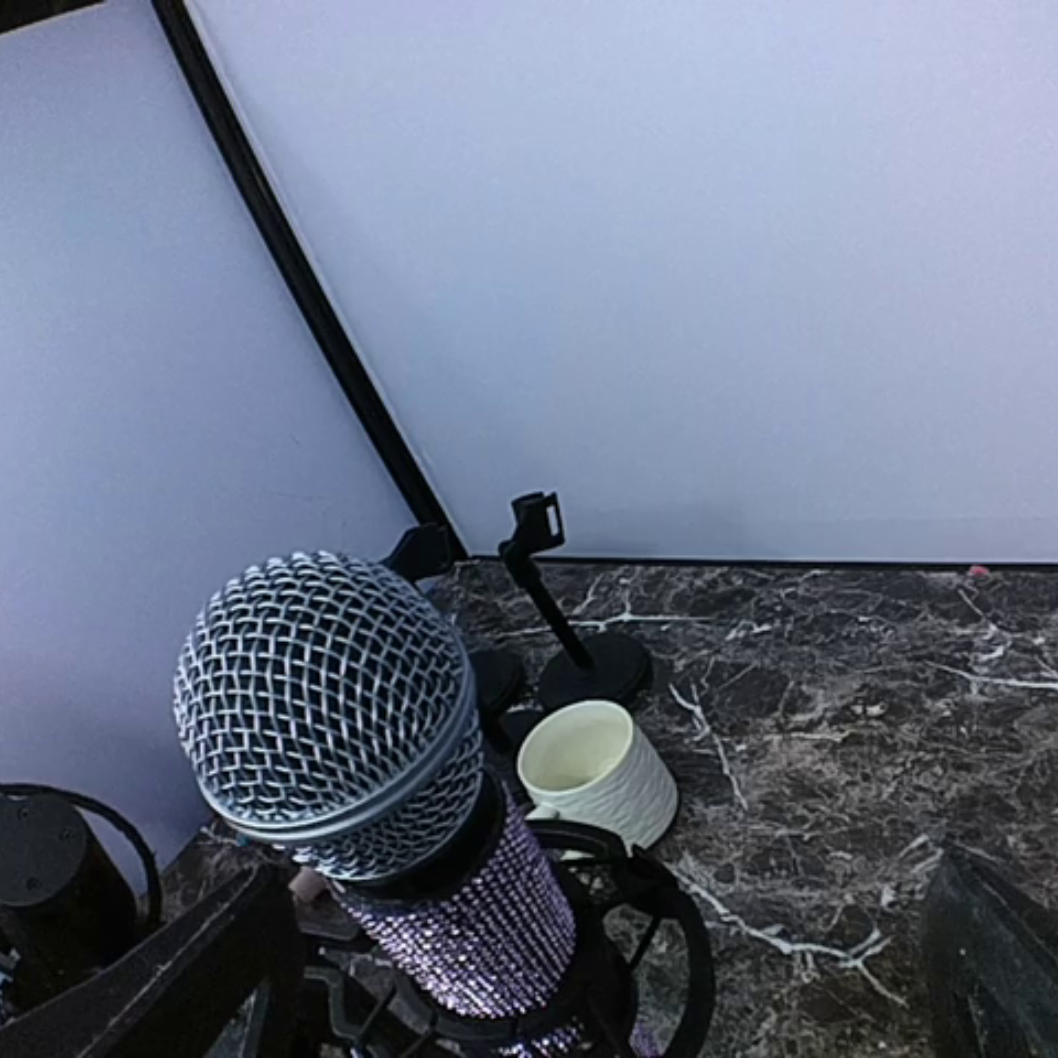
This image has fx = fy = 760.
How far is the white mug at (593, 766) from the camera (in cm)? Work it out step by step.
Physical span ~ 11.7 cm
Edge pixels: (523, 745), (675, 790)
Span in pixels = sqrt((675 - 523)**2 + (790 - 745)**2) = 159 px
Depth = focal length * physical span / span in pixels = 760 * 11.7 / 159 = 55.9 cm
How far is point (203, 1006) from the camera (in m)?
0.066
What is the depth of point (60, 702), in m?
0.671
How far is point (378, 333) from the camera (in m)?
0.917
